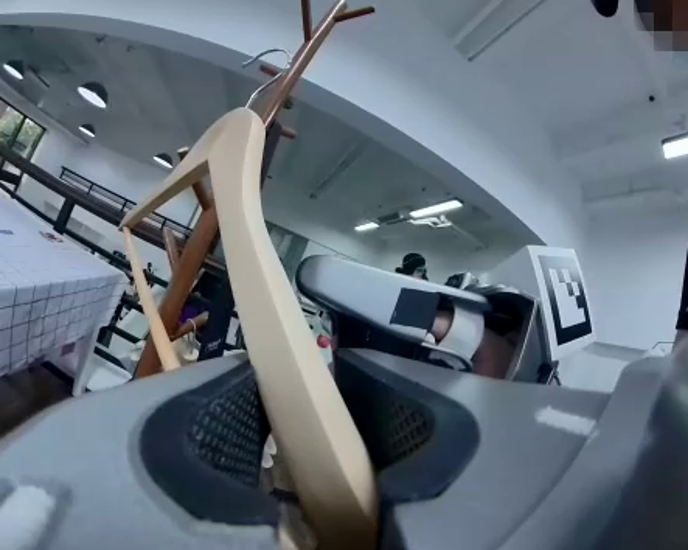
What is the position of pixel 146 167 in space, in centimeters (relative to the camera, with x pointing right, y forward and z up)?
(-467.0, 398.2, 249.4)

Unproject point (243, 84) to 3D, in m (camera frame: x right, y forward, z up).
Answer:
(-1.479, 2.675, 2.945)

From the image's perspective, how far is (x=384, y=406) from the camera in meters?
0.084

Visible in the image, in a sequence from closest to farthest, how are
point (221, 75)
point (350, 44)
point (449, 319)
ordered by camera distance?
point (449, 319) < point (350, 44) < point (221, 75)

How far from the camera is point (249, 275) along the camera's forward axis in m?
0.100

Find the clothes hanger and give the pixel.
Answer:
(260, 249)

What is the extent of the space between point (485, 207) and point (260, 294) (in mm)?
2190

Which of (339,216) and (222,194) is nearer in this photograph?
(222,194)

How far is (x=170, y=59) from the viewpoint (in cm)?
204.4

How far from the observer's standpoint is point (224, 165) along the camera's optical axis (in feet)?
0.377

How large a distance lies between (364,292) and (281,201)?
548.6cm

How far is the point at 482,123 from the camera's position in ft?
5.418

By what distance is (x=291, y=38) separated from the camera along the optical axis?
1028 mm

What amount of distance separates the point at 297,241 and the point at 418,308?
18.622ft

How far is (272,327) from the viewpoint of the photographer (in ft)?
0.311

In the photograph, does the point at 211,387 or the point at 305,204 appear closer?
the point at 211,387

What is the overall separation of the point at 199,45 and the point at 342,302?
1.809 meters

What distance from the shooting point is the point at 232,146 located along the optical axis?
0.117m
